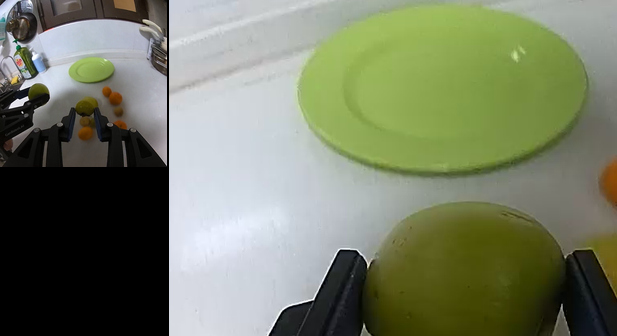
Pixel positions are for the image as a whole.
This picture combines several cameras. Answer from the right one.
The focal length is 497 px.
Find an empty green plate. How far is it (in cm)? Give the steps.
Location: (442, 88)
Endpoints: (297, 89), (588, 89)
Size in pixels = 588 - 297 = 291 px
True size ~ 22.1 cm
Distance from the camera = focal length * true size / size in pixels = 497 * 22.1 / 291 = 37.7 cm
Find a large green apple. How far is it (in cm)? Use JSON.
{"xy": [463, 314], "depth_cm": 9.3}
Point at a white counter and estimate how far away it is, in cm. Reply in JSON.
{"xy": [188, 233], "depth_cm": 27.8}
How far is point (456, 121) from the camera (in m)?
0.359
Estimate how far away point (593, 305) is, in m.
0.095
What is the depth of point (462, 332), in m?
0.092
